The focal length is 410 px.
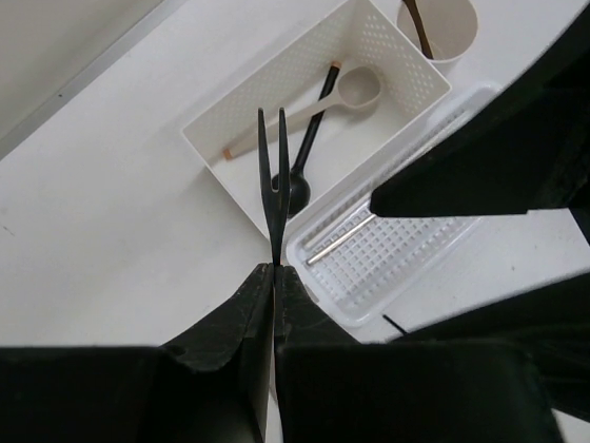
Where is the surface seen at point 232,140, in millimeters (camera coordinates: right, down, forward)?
(-65, -83, 425)

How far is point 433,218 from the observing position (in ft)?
1.401

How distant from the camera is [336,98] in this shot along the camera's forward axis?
41.9cm

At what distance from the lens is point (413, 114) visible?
16.76 inches

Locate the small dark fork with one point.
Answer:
(273,229)

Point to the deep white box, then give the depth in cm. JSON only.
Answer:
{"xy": [267, 81], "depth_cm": 37.8}

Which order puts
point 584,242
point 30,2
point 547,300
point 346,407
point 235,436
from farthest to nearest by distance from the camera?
point 584,242
point 30,2
point 547,300
point 235,436
point 346,407

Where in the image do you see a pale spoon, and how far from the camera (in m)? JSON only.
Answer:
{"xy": [355, 89], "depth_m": 0.426}

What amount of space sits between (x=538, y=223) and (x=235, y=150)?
0.324 m

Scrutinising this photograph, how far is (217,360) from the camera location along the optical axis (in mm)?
65

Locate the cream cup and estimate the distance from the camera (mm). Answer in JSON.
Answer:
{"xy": [453, 29], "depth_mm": 403}

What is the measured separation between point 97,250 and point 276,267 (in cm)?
35.6

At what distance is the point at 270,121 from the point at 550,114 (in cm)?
34.5

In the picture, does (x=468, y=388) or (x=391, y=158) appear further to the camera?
(x=391, y=158)

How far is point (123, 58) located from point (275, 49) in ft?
0.557

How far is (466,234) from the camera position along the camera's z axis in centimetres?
42.6

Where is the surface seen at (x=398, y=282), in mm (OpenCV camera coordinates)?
(105, 62, 418)

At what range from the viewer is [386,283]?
1.371ft

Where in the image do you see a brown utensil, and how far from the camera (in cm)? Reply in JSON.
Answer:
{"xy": [410, 1], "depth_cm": 37.2}

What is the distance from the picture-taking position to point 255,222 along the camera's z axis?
0.427 metres

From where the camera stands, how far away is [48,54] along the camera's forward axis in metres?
0.428

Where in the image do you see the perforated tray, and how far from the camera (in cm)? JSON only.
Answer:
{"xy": [392, 259], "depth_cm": 42.1}

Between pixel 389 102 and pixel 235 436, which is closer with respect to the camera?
pixel 235 436
